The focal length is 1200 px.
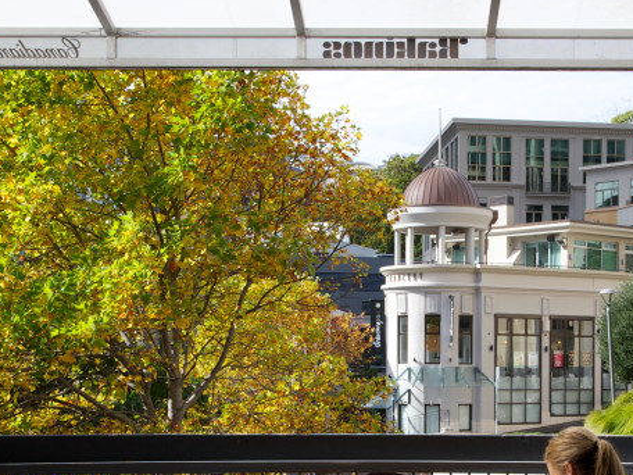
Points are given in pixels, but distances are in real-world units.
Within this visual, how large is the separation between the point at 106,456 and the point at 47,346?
10700 millimetres

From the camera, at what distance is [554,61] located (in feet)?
21.2

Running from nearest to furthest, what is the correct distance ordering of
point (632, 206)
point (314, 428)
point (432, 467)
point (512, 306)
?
point (432, 467) → point (314, 428) → point (512, 306) → point (632, 206)

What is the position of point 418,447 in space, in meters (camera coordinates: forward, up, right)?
(5.91, -1.05, 0.51)

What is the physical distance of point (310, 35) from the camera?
6598mm

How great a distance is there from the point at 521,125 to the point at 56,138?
1750 inches

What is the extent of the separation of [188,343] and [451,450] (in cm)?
1103

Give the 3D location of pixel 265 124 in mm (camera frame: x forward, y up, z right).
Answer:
(16871, 1520, -672)

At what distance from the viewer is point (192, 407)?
1690cm

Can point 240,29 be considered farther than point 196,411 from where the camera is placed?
No

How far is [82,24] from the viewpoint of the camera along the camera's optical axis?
665 centimetres

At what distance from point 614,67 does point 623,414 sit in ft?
65.3

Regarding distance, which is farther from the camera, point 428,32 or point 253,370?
point 253,370

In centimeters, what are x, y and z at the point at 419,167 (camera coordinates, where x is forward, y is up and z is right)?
(6646, 377, 572)

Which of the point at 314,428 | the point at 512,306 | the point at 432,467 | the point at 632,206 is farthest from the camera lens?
the point at 632,206

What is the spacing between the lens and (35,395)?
16422 mm

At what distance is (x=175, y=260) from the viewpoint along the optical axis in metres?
16.3

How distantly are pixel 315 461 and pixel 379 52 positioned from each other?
7.26 feet

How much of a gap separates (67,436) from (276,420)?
10352 mm

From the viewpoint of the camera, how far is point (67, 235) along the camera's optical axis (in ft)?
54.8

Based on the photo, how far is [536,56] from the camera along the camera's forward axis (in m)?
6.47

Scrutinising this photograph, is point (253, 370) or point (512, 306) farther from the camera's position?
point (512, 306)

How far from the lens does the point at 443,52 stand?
21.4 ft
